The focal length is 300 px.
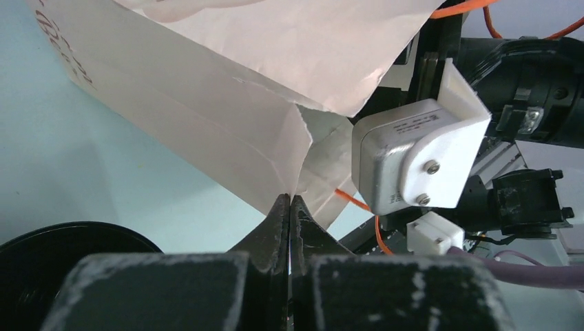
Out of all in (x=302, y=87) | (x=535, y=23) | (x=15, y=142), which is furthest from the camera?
(x=535, y=23)

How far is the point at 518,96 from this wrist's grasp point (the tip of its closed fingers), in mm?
132

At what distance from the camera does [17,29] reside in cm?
25.8

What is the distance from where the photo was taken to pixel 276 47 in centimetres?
11.8

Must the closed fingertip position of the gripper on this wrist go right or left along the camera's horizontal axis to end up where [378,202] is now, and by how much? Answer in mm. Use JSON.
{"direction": "right", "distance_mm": 37}

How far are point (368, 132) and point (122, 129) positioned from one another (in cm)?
25.0

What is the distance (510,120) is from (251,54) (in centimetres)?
14.3

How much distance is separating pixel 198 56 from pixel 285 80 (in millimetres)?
46

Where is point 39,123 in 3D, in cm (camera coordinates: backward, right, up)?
(-24.8, -21.5, 3.6)

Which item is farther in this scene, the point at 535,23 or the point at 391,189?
the point at 535,23

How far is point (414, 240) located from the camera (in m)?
0.134

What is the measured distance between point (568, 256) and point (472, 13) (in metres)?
0.565

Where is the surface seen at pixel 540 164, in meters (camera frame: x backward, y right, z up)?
(-0.644, 0.544, 0.005)

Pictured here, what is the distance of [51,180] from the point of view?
0.242m

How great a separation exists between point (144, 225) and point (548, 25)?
75.3 centimetres

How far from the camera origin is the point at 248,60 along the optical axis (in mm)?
118

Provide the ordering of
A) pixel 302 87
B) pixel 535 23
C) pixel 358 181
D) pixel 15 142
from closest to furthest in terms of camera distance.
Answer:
pixel 302 87 → pixel 358 181 → pixel 15 142 → pixel 535 23

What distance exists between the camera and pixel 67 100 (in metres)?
0.262

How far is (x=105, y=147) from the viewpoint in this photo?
267 millimetres

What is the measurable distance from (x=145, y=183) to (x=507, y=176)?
17.73 inches

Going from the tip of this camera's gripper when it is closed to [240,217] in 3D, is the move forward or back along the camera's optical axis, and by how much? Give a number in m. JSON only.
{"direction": "forward", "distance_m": 0.163}

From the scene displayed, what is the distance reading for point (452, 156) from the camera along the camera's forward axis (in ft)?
0.381

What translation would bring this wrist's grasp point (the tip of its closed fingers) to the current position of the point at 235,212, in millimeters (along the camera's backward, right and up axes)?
(-162, -60, -30)

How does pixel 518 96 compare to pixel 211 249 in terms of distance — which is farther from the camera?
pixel 211 249

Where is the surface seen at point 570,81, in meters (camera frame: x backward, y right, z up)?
(-0.146, 0.138, 0.042)

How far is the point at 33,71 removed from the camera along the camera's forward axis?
0.256 metres

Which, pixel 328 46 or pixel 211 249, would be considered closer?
pixel 328 46
